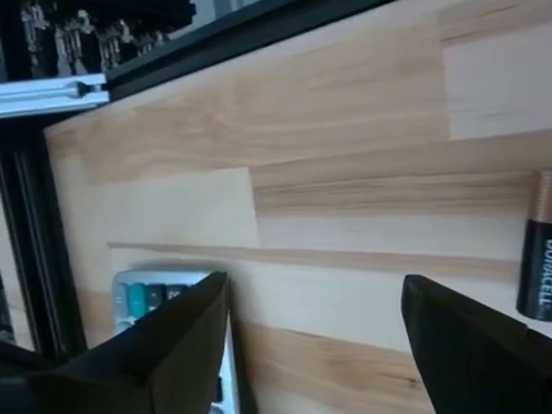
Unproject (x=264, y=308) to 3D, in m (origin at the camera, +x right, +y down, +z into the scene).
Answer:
(-0.006, 0.055, 0.221)

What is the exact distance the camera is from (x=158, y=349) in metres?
0.06

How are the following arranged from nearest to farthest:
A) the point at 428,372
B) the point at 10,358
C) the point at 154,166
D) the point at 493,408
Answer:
the point at 493,408 < the point at 428,372 < the point at 154,166 < the point at 10,358

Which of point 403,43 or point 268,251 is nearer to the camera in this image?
point 403,43

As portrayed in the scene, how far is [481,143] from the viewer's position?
0.14m

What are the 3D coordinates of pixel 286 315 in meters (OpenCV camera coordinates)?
(0.005, 0.056, 0.211)

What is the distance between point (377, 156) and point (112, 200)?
21.0cm

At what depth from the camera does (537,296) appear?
5.00 inches

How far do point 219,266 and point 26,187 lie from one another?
0.23 metres

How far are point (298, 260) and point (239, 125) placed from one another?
7.4 cm

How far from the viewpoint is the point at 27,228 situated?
384 mm

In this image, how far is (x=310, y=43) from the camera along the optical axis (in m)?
0.18

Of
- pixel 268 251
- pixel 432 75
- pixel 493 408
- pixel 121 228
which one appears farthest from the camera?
pixel 121 228

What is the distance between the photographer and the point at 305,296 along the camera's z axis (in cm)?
20.1

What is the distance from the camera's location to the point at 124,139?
10.97 inches

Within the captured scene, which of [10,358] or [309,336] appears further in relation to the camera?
[10,358]

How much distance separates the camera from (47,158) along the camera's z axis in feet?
1.18

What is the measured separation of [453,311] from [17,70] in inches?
13.56

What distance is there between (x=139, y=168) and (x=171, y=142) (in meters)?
0.04

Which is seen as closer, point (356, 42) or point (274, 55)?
point (356, 42)

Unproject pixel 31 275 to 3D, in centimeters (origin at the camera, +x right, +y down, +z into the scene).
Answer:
(-23.5, 6.6, 39.3)

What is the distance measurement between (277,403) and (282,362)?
2.7cm

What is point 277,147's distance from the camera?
0.648ft
